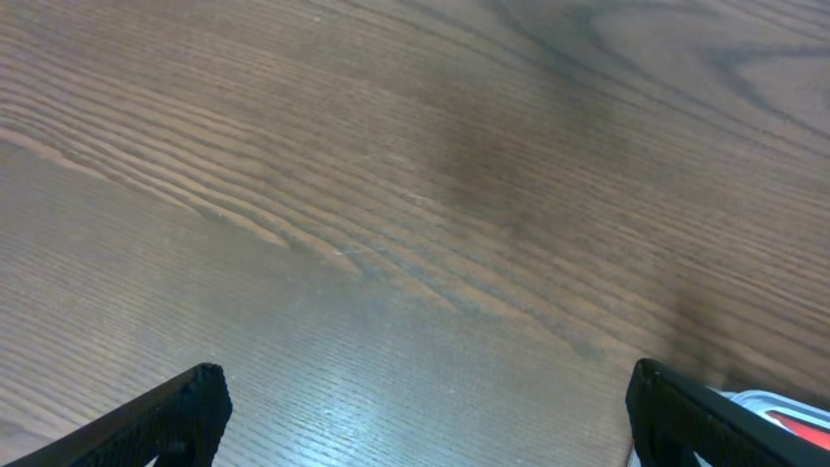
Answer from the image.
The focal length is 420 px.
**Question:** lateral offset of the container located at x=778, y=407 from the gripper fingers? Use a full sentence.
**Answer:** The sideways correction needed to align the end effector with the container located at x=778, y=407 is 0.240 meters to the right.

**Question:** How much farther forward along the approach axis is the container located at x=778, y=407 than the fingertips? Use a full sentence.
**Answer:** The approach depth from the fingertips to the container located at x=778, y=407 is about 0.128 meters.

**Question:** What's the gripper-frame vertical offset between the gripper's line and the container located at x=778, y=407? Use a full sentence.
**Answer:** To line the gripper up with the container located at x=778, y=407 in its own frame, it must move 0.154 meters down.

